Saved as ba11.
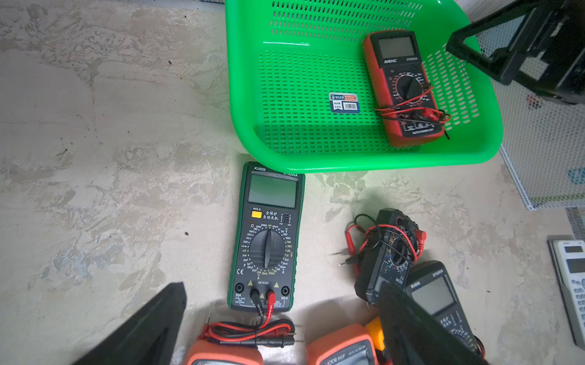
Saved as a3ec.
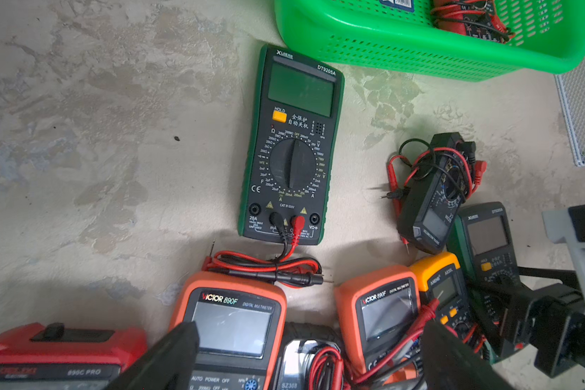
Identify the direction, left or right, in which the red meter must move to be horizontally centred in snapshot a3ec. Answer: Right.
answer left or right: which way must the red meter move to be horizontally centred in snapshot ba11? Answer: Left.
